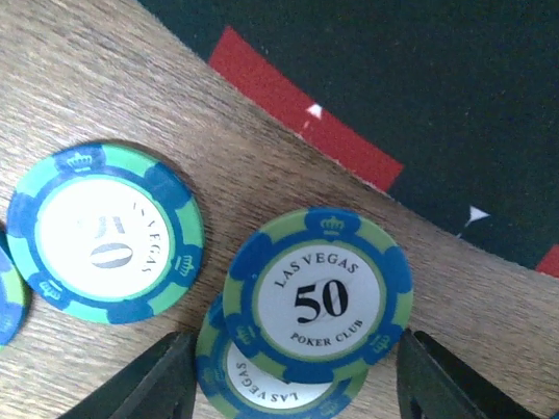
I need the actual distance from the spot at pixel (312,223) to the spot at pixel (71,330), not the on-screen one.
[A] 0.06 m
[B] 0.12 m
A
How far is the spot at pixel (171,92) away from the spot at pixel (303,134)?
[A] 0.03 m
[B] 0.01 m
A
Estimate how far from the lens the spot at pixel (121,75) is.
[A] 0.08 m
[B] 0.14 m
A
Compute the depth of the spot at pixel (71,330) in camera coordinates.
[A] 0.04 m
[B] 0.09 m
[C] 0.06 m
B
